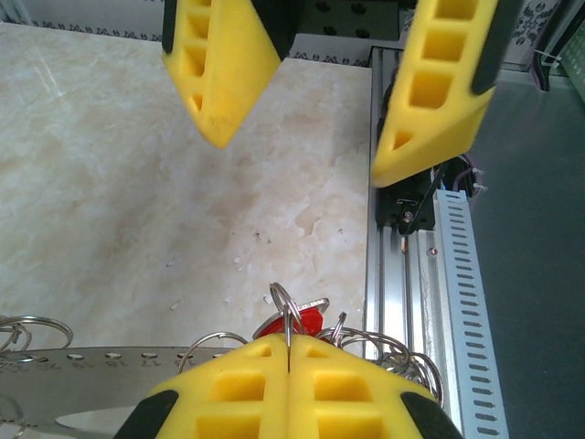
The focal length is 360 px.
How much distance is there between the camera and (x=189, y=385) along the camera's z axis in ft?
0.22

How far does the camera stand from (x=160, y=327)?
357 millimetres

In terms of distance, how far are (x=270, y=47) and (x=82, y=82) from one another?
0.55 metres

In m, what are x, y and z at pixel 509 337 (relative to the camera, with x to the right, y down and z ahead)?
(0.228, 0.118, 0.363)

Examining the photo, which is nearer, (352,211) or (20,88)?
(352,211)

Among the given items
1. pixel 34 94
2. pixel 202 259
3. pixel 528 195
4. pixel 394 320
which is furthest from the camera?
pixel 34 94

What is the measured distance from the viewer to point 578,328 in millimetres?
371

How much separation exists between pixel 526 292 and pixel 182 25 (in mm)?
428

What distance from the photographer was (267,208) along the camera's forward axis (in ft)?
1.47

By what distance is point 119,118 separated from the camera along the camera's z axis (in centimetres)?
53.4

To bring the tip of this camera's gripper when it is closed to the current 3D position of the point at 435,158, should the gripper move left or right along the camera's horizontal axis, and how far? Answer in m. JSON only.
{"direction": "right", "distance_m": 0.046}

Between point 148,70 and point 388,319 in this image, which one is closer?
point 388,319

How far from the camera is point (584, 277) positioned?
40.6 cm

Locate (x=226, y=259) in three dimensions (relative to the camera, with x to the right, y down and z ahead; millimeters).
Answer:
(-68, 41, 405)

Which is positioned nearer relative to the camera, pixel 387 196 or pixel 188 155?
pixel 387 196

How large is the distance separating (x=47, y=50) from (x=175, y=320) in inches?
22.74

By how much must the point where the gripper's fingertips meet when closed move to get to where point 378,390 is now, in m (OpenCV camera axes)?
(0.016, -0.004, -0.028)

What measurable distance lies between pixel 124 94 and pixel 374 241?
0.45 meters

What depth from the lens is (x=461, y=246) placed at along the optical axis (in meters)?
0.42

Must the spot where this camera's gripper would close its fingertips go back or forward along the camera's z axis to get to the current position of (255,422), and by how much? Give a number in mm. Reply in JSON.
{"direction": "back", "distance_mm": 35}

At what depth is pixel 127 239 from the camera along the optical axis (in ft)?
1.36

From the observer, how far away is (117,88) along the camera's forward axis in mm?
576

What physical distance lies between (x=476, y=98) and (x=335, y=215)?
351 millimetres

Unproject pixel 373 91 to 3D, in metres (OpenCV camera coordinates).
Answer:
(0.144, -0.217, 0.595)

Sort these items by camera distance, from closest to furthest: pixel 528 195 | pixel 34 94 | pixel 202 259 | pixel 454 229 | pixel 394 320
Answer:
1. pixel 394 320
2. pixel 202 259
3. pixel 454 229
4. pixel 528 195
5. pixel 34 94

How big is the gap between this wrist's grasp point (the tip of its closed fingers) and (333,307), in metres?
0.29

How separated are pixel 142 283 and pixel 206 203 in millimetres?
123
